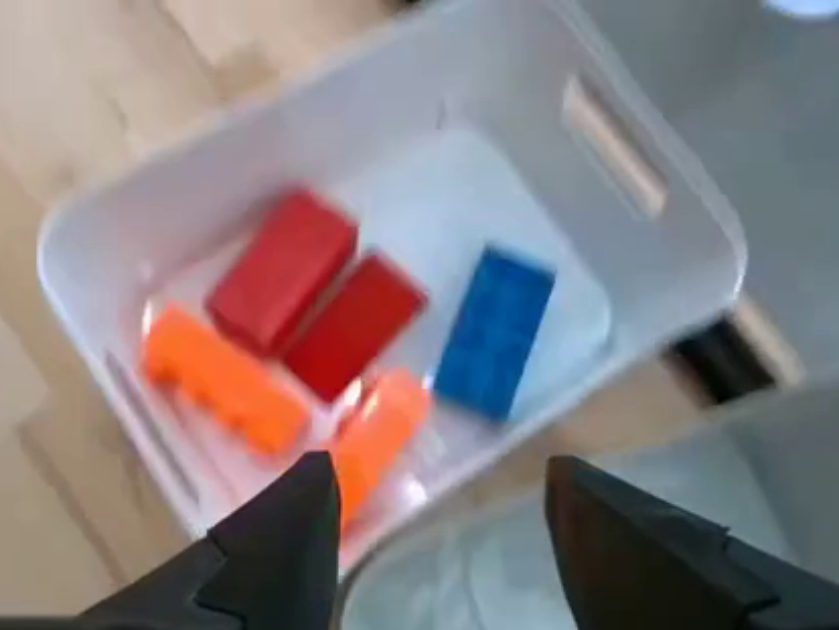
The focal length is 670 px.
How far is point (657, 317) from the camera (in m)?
0.261
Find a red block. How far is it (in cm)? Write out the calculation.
Position in the image: (292, 260)
Opposite edges: (233, 337), (330, 207)
Size in the image = sqrt((330 - 233)**2 + (337 - 207)**2) = 162 px
Actual size ~ 6.1 cm
Distance from the camera = focal length * actual size / size in the image = 670 * 6.1 / 162 = 25.2 cm
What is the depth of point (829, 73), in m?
1.360
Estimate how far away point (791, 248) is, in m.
1.263
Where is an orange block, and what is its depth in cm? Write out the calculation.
Position in the image: (195, 361)
Opposite edges: (149, 333), (299, 433)
Size in the image = sqrt((299 - 149)**2 + (433 - 333)**2) = 180 px
Actual size ~ 6.4 cm
Distance from the camera = focal length * actual size / size in the image = 670 * 6.4 / 180 = 23.8 cm
